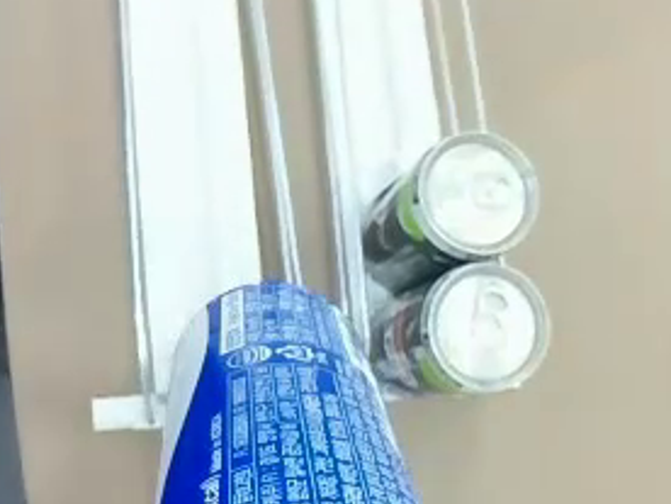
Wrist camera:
Q: Need depth of the dark cans at (472,329) from the camera.
[A] 14.4 in
[B] 24.6 in
[C] 8.5 in
A: [A]
Q: Length of the straight line joining the dark cans at (472,329) and the surface at (151,232)?
[A] 8.3 in
[B] 12.7 in
[C] 19.4 in
[D] 29.7 in
A: [A]
Q: Quick one: depth of the dispenser at (181,118)?
[A] 65.9 in
[B] 36.3 in
[C] 11.0 in
[D] 20.0 in
A: [D]
Q: Can you tell how far the surface at (567,186) is from the camera?
[A] 32.6 in
[B] 21.5 in
A: [B]
Q: What's the spatial distance between the dispenser at (181,118) and the surface at (25,64)?
[A] 4.0 in
[B] 2.8 in
[C] 1.4 in
[D] 2.0 in
A: [A]
Q: Estimate the camera's range to the surface at (108,288).
[A] 37.9 in
[B] 9.8 in
[C] 19.3 in
[D] 74.7 in
A: [C]
Q: If you stretched a string from the surface at (108,288) straight to the surface at (587,105), how long would it be?
[A] 23.4 in
[B] 12.7 in
A: [B]
Q: Estimate how far from the lens the surface at (587,105) is.
[A] 21.9 in
[B] 13.5 in
A: [A]
